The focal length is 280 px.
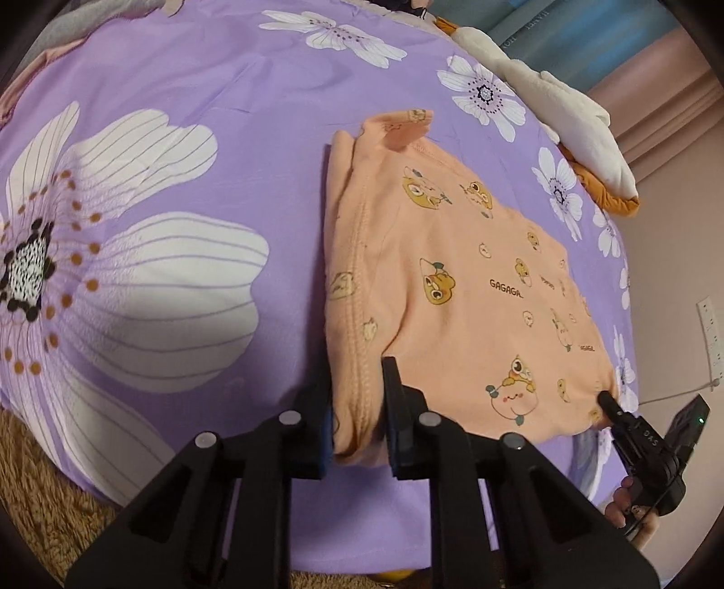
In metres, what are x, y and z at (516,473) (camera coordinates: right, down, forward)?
(0.040, 0.046, 0.053)

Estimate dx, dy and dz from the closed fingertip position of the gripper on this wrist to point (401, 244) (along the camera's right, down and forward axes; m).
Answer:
(0.022, -0.063, 0.021)

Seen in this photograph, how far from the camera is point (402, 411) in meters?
0.082

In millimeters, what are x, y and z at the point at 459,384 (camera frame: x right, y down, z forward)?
(51, 47, 136)

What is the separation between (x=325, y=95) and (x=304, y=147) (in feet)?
0.284

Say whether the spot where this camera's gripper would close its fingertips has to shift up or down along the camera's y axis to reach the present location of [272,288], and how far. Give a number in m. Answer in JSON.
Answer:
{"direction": "up", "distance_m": 0.038}

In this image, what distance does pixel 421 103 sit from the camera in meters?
0.295

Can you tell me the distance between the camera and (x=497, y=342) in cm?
15.8

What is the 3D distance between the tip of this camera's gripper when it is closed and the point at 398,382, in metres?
0.036

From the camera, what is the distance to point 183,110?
4.81 inches

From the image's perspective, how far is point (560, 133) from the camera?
0.537m

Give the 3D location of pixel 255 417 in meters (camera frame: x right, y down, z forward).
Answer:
(-0.041, 0.047, 0.094)

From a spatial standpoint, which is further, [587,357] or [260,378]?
[587,357]

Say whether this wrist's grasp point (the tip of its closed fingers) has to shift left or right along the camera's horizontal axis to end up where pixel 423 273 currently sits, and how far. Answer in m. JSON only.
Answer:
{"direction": "right", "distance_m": 0.034}

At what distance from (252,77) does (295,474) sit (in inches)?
9.97

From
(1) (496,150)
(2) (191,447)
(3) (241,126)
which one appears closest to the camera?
(2) (191,447)

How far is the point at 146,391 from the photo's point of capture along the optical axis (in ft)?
0.252

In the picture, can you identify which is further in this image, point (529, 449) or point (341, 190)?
point (341, 190)

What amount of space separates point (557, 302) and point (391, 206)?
0.225m

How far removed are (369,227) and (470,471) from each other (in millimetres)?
117

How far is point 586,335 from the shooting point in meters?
0.259

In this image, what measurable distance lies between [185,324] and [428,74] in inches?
21.03

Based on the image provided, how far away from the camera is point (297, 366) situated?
0.361ft

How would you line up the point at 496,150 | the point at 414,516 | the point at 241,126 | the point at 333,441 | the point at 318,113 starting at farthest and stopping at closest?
the point at 496,150 > the point at 318,113 > the point at 241,126 > the point at 414,516 > the point at 333,441

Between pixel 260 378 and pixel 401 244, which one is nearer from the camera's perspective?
pixel 260 378

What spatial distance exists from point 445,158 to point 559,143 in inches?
26.70

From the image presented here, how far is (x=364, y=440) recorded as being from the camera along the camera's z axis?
8.6 centimetres
